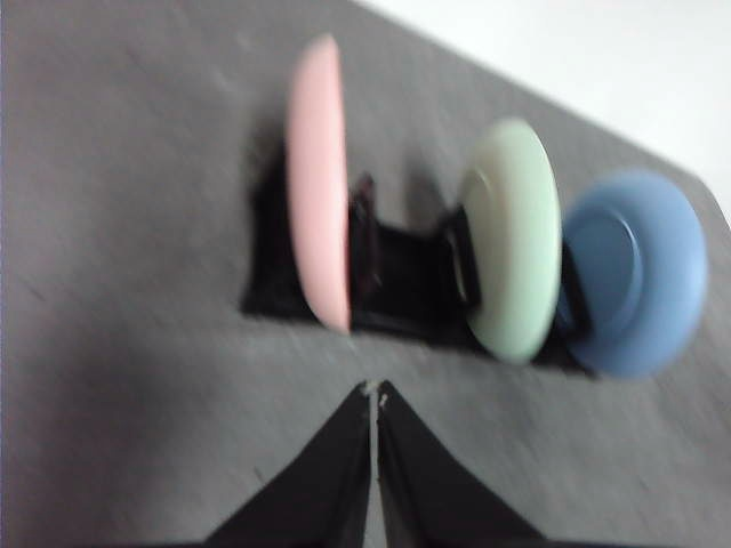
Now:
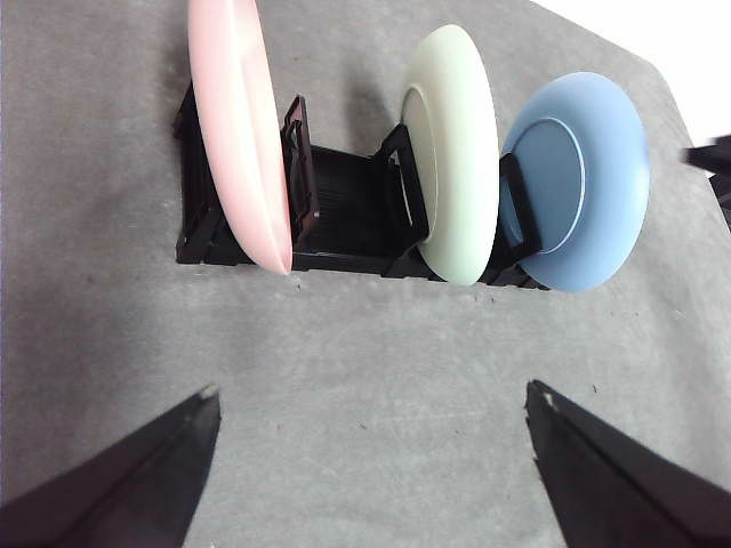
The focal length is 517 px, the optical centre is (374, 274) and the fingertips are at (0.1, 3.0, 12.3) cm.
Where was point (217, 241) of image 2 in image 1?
[281, 298]
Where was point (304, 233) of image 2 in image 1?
[363, 296]
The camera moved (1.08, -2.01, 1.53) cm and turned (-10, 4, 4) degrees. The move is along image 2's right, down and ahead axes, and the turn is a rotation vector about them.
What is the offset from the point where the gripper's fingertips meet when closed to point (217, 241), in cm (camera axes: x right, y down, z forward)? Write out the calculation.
Same point in image 1: (281, 298)
Lens distortion: small
Without the rotation = (281, 298) rotated by (10, -4, -4) degrees = (241, 215)
Parallax in y = 215 − 241 = -26 px
Pixels from centre = 215 − 274 = -59 px
Depth = (focal length × move down − pixels from centre × move ahead) ÷ parallax = (517 × (-2.01) − (-59) × 1.53) ÷ (-26) = (-1039.17 − (-90.27)) ÷ (-26) = -948.9 ÷ (-26) = 36.5 cm
Right of the camera = (x − centre x) × depth ÷ focal length = (217 − 374) × 36.5 ÷ 517 = -11.1 cm
Down from the camera = (y − centre y) × depth ÷ focal length = (241 − 274) × 36.5 ÷ 517 = -2.3 cm
Offset = (right, down, depth) − fingertips = (-11.1, -2.3, 36.5) − (0.1, 3.0, 12.3) = (-11.2, -5.3, 24.2) cm
Between the fingers? no
